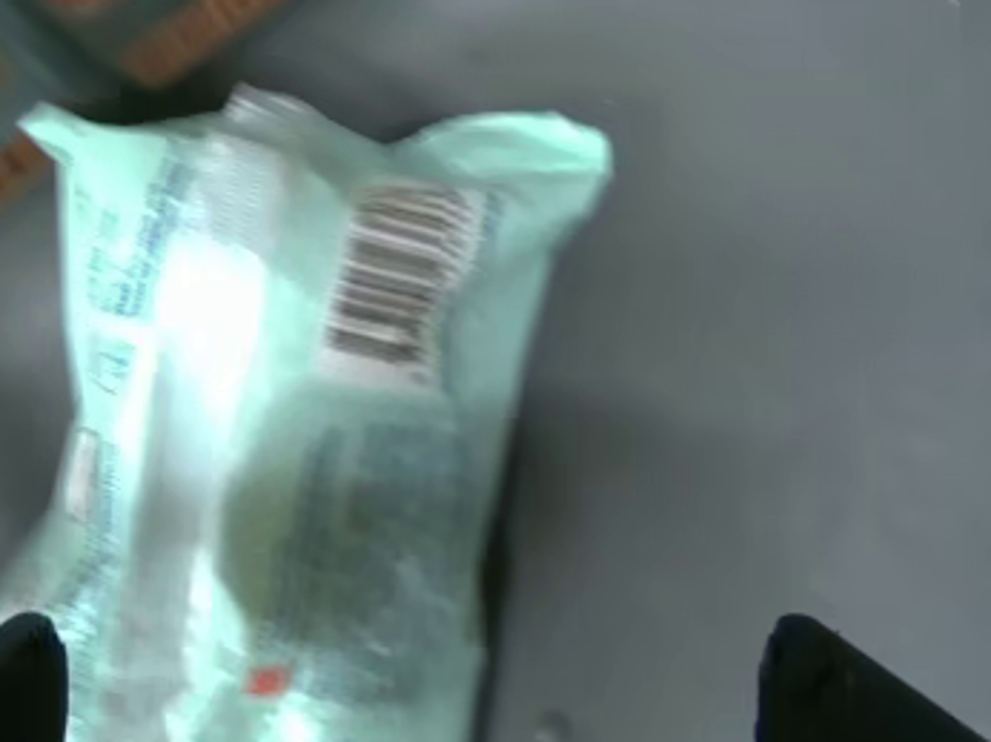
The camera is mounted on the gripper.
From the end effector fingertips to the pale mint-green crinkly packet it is 5.3 cm.
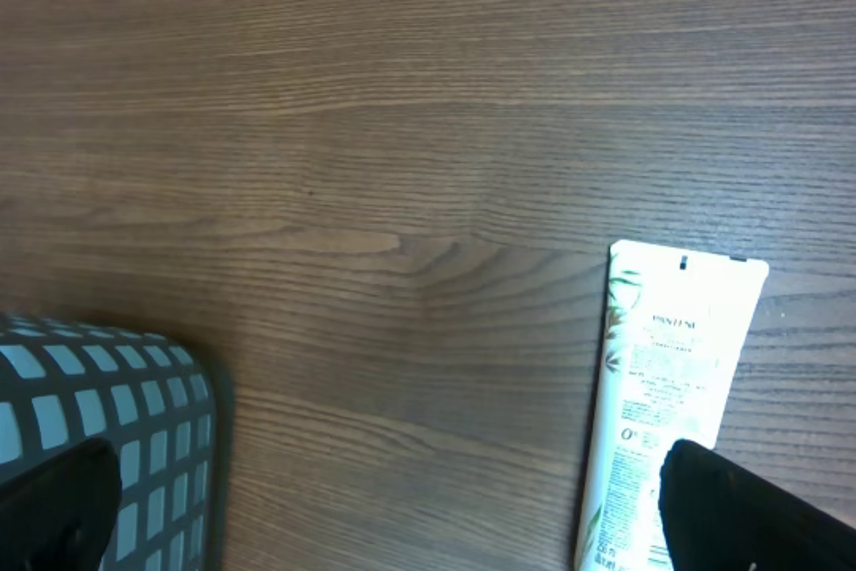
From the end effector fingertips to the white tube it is 25.0 cm.
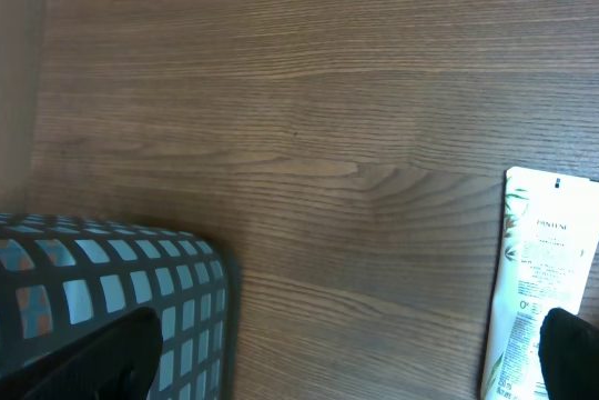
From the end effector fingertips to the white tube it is 24.9 cm.
